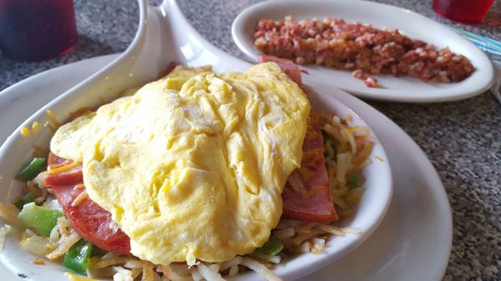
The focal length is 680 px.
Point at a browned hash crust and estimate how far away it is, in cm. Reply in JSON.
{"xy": [359, 49], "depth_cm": 60.4}
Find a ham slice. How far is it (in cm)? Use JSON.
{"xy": [311, 169], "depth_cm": 38.2}
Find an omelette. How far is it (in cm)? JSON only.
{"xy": [193, 160], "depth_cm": 35.1}
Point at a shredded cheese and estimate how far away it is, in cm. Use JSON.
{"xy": [63, 168], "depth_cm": 37.2}
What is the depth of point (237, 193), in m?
0.352
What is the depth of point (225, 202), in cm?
34.7
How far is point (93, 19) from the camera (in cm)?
66.0
